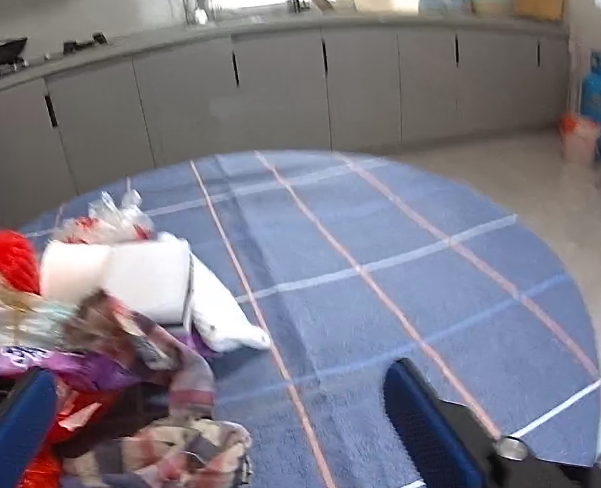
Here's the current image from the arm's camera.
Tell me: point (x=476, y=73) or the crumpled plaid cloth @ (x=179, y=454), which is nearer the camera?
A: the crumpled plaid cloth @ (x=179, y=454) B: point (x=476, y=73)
A
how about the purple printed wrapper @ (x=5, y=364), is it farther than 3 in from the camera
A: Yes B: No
A
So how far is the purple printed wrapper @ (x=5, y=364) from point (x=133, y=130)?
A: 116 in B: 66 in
B
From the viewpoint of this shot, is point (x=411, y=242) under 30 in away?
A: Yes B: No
A
